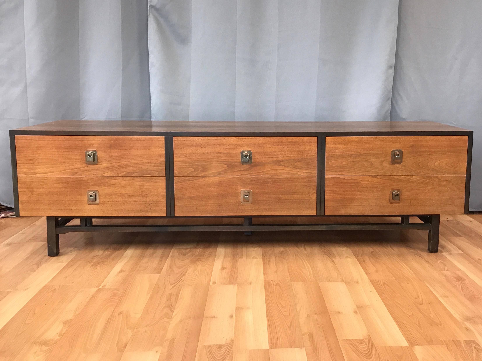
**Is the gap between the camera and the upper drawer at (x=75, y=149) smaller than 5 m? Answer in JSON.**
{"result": true}

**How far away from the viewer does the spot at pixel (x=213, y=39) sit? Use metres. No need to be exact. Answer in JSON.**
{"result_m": 3.3}

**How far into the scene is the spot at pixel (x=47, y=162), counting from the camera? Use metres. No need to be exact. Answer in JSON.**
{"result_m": 2.7}

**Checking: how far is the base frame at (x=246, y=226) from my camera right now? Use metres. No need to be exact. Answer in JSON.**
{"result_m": 2.9}

